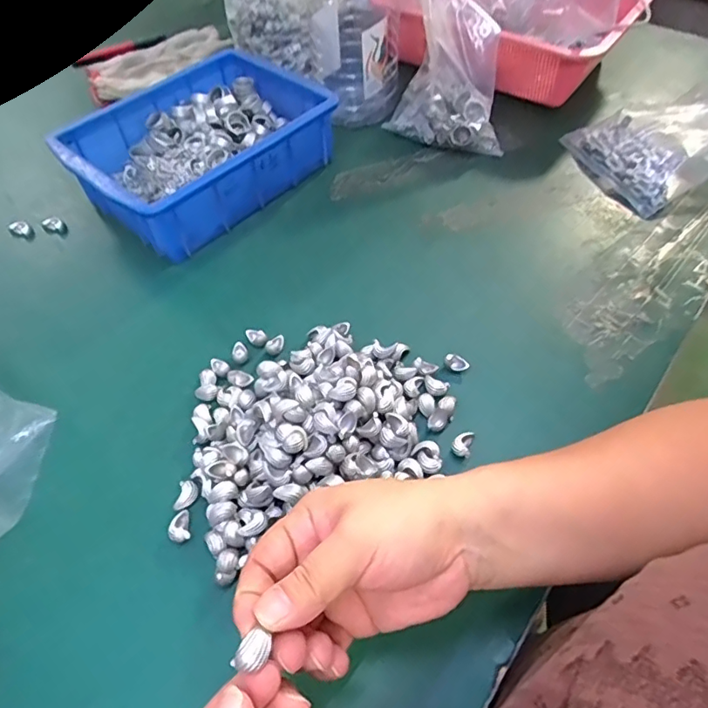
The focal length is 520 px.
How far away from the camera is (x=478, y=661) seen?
0.299 m

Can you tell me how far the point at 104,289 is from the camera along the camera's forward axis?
0.485m

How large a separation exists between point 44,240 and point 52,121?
232 mm

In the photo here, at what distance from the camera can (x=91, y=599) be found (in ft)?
1.058

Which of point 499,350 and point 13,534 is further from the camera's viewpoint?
point 499,350

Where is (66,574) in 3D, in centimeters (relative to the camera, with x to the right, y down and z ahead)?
(-18.1, 13.9, 33.1)

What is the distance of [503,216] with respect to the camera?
1.710 feet

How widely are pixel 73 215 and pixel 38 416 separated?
24.9 centimetres

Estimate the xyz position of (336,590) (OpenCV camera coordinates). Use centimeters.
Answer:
(-0.8, 10.2, 22.6)

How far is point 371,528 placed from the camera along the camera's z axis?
22.7 cm

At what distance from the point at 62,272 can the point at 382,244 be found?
12.22 inches

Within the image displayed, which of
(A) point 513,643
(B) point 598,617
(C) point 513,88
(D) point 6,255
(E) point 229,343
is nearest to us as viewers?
(B) point 598,617

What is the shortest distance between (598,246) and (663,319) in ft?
0.309

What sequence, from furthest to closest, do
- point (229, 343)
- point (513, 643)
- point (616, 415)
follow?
1. point (229, 343)
2. point (616, 415)
3. point (513, 643)

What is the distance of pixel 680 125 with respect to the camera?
1.805 feet

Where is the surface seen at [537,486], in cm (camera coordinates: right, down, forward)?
(9.1, 6.5, 25.9)

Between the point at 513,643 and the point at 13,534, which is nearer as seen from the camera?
the point at 513,643

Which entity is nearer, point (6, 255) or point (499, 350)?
point (499, 350)

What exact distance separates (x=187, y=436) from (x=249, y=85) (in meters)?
0.411

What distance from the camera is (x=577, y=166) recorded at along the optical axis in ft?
1.811

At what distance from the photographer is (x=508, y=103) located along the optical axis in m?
0.615

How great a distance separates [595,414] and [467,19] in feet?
1.405

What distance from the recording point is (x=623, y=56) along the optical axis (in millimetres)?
644
